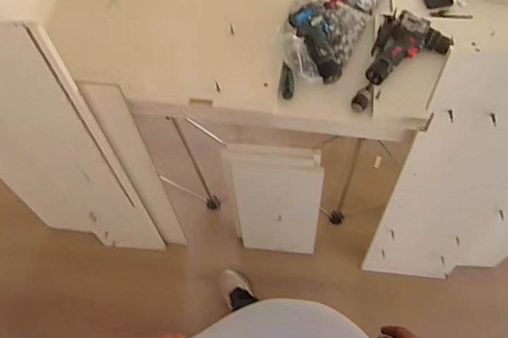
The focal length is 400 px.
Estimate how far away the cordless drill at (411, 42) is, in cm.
97.6
